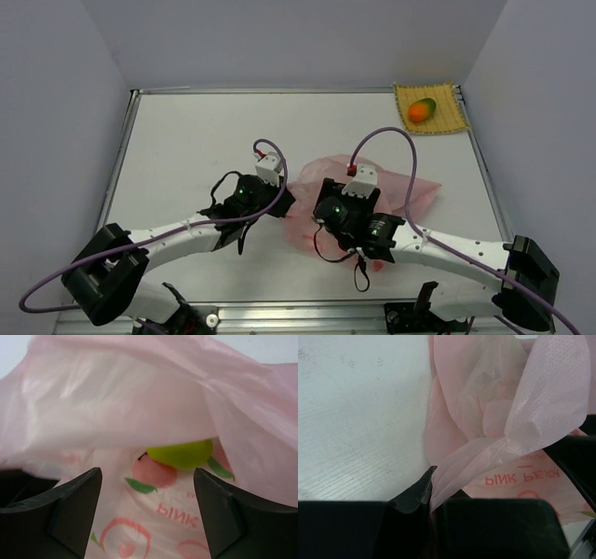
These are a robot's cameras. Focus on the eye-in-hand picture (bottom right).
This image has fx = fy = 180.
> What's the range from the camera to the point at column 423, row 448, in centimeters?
25.1 cm, roughly.
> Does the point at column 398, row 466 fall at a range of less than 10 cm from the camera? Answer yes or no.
no
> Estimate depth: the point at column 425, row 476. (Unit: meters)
It's roughly 0.121 m from the lens.
